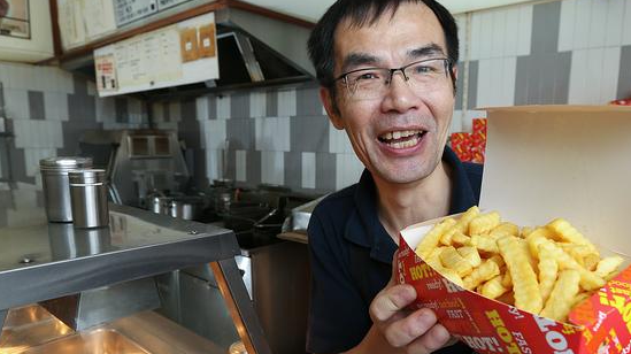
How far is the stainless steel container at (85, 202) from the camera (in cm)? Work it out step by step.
Opposite edges: (86, 168), (92, 228)
Real span ≈ 16.0 cm
Apparent span = sqrt((92 - 86)^2 + (228 - 168)^2) = 60 px
Focal length ≈ 400 px
Distance from the camera = focal length * real span / apparent span = 400 * 16.0 / 60 = 106.7 cm
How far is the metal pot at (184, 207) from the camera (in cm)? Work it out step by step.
Opposite edges: (165, 208), (204, 208)
Real span ≈ 33.1 cm
Apparent span = 204 - 165 = 39 px
Distance from the camera = focal length * real span / apparent span = 400 * 33.1 / 39 = 339.5 cm
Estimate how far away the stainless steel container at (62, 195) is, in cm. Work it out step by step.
Opposite edges: (66, 156), (66, 223)
Real span ≈ 18.3 cm
Apparent span = 223 - 156 = 67 px
Distance from the camera = focal length * real span / apparent span = 400 * 18.3 / 67 = 109.3 cm
